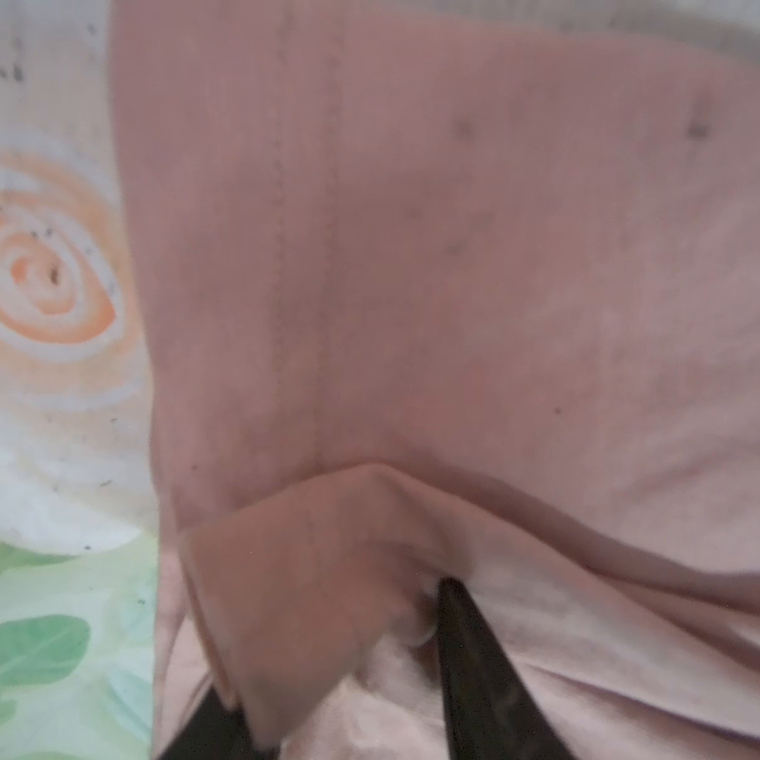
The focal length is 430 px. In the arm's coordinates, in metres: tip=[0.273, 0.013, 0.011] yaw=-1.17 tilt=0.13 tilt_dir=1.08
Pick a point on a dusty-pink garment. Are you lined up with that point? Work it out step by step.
Dusty-pink garment: pixel (566, 302)
Spot straight below the gripper: (364, 613)
Offset right in the picture ≈ 0.032 m
Offset up in the picture ≈ 0.066 m
Picture right, in the arm's axes = (cos(yaw), sin(yaw)) = (cos(-1.17), sin(-1.17)) = (0.390, -0.921)
Picture up, in the arm's axes = (-sin(yaw), cos(yaw)) = (0.921, 0.390)
Move = offset right × picture right + offset up × picture up = 0.032 × (0.390, -0.921) + 0.066 × (0.921, 0.390) = (0.073, -0.004) m
Target = tip + move = (0.273, 0.013) + (0.073, -0.004) = (0.346, 0.009) m
Length of the move = √(0.073² + (-0.004)²) = 0.073 m
Lined up (within 0.02 m)? 0.073 ≥ 0.02, so no
